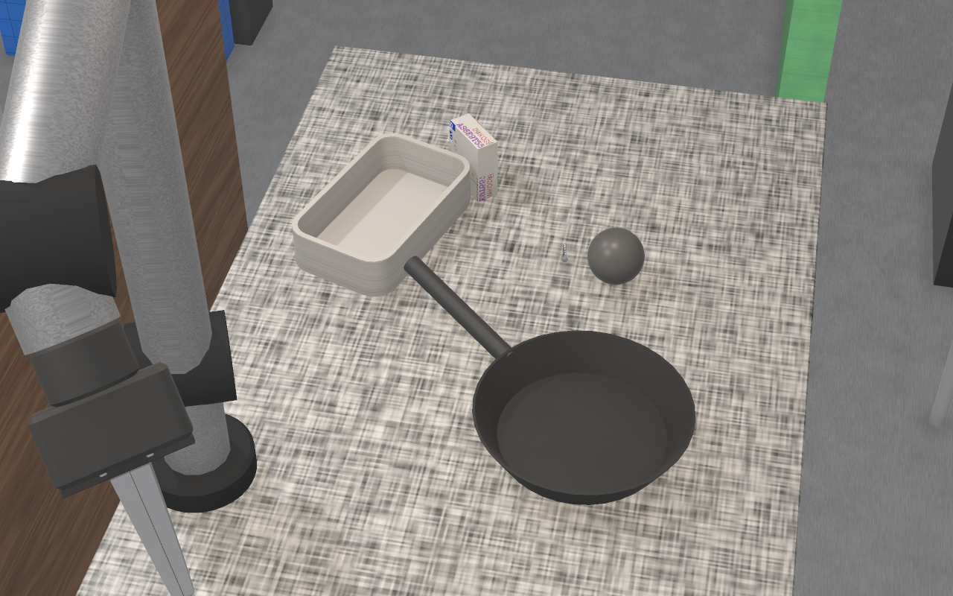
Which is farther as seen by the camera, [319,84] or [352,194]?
[319,84]

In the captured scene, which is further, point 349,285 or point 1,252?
point 349,285

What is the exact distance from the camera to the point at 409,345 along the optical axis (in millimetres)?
1826

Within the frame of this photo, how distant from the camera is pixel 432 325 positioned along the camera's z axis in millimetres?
1850

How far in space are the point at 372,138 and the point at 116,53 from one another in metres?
1.01

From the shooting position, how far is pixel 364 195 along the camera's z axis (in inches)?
79.52

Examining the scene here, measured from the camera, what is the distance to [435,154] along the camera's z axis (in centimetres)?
200.7

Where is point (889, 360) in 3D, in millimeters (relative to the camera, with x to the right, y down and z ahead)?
(749, 113, 2860)

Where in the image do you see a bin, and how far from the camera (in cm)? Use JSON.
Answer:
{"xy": [381, 214], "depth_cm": 199.3}

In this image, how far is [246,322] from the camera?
1.85 m

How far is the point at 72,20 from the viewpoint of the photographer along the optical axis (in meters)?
1.08

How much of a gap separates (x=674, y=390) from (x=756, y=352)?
0.466 ft

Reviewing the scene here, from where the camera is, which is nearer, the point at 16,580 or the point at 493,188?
the point at 16,580

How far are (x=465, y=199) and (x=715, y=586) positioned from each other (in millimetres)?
637

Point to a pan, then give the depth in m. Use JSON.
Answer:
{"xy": [573, 407], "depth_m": 1.750}

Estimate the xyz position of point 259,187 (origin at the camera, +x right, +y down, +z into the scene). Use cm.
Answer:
(-44.4, -22.6, 322.1)

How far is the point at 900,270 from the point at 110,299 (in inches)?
87.87

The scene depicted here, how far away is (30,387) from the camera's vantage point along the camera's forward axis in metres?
1.82

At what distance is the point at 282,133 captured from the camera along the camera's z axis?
3.35 m
